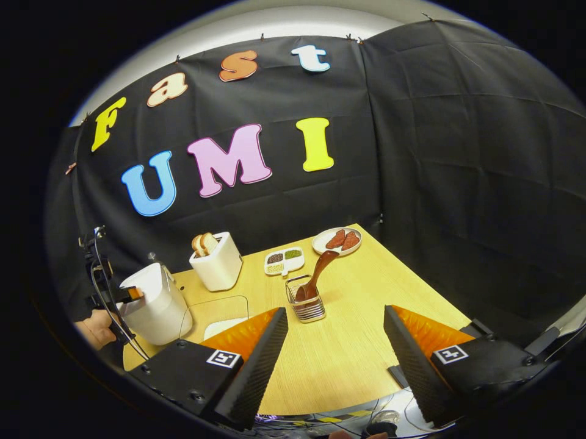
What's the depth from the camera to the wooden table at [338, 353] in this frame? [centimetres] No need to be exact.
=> 32 centimetres
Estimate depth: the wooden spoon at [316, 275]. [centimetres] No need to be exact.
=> 44 centimetres
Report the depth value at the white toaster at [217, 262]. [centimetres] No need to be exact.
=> 64 centimetres
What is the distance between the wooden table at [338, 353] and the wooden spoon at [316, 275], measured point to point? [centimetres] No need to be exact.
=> 22 centimetres
